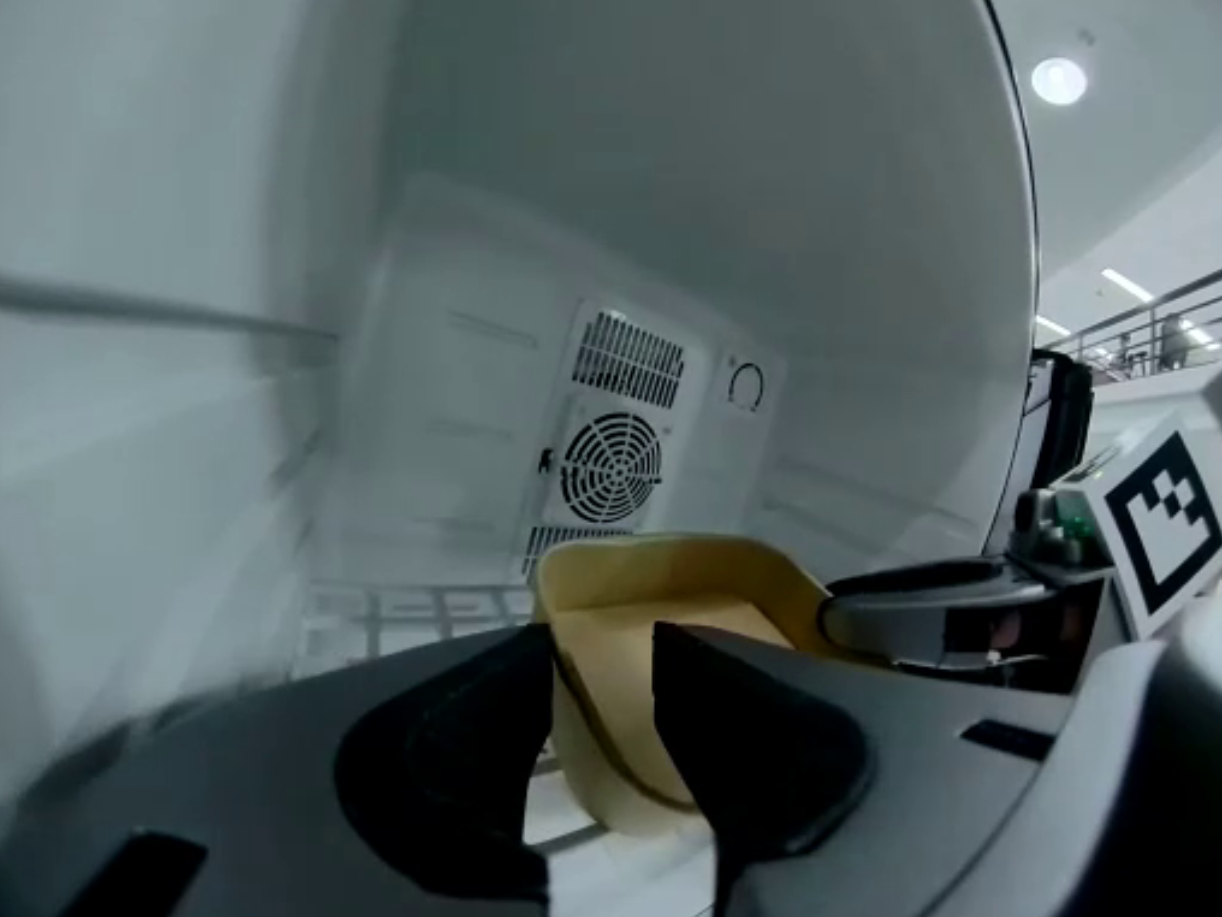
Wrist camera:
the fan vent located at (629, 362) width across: 0.05 metres.
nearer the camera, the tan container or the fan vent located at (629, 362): The tan container.
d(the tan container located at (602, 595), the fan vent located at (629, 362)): 0.16 metres.
